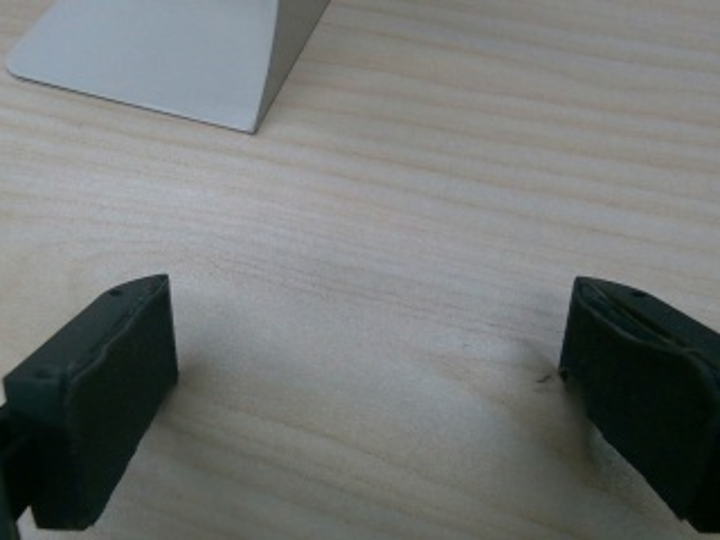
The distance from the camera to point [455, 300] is 11.2 centimetres.
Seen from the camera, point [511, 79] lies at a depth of 14.9 centimetres.
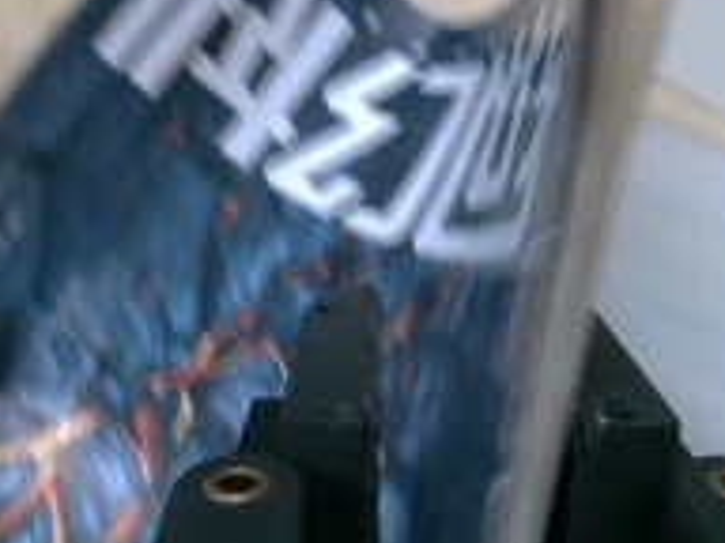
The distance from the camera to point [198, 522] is 6.5 centimetres.
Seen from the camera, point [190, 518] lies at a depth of 6.5 centimetres.
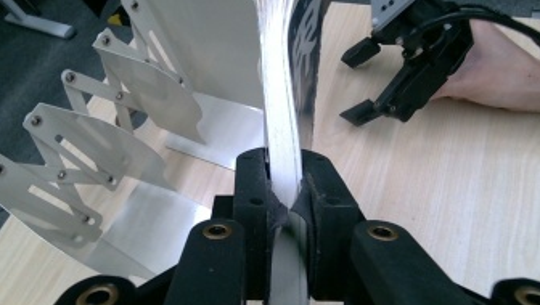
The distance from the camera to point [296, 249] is 8.5 centimetres.
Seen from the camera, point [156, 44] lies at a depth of 37.7 centimetres.
